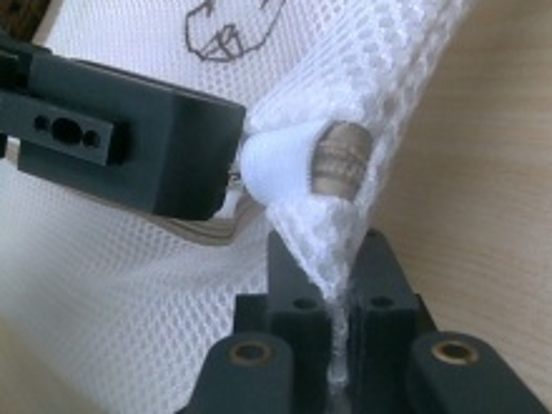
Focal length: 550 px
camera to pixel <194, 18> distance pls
23.6 cm.
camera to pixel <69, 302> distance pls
22.3 cm.
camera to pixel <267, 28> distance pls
20.6 cm.
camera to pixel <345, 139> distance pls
10.2 cm.
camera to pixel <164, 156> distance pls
9.4 cm.
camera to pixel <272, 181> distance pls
11.0 cm.
